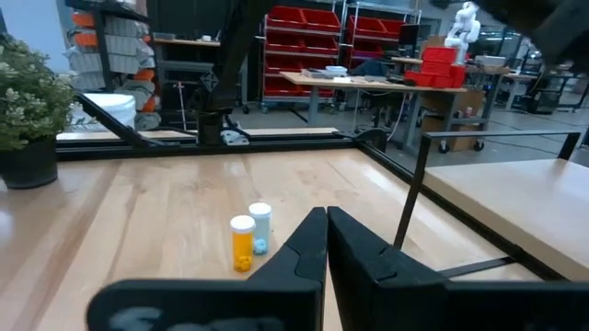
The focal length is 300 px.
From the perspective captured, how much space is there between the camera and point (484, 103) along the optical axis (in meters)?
3.48

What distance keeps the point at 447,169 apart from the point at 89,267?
0.39m

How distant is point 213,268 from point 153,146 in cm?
37.6

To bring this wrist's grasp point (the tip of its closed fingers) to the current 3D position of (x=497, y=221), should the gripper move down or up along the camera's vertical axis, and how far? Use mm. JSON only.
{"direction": "down", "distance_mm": 19}

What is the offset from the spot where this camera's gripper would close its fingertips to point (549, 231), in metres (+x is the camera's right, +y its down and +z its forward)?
(0.154, 0.023, 0.082)

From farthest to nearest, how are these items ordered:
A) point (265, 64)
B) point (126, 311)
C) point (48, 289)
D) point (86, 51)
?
point (265, 64) → point (86, 51) → point (48, 289) → point (126, 311)

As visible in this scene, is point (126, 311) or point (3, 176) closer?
point (126, 311)

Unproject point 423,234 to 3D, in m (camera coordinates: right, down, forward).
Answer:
(0.186, 0.099, 0.432)

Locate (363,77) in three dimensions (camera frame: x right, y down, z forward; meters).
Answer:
(0.692, -0.922, 3.067)

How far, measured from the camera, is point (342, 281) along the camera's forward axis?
82 mm

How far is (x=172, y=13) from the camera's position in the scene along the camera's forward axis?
3.68 metres

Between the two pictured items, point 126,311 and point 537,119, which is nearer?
point 126,311

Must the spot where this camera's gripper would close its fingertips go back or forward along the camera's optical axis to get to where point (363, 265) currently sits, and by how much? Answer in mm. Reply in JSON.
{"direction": "back", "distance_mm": 45}

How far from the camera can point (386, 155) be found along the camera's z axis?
67.9 centimetres

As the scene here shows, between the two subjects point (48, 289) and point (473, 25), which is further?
point (473, 25)

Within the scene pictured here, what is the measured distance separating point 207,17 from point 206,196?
13.295 ft

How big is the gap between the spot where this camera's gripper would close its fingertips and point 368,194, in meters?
0.45

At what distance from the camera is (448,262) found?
380 mm

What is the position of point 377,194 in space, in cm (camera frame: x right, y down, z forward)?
(14.9, 5.0, 54.2)

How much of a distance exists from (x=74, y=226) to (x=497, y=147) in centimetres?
432.5

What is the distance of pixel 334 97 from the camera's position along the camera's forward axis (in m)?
4.87

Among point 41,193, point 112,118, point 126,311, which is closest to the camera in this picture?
point 126,311

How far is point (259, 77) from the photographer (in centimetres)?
451.0

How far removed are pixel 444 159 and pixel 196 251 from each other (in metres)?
3.31

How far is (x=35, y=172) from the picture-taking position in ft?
1.51

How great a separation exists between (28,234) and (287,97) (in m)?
4.37

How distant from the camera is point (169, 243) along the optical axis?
14.70 inches
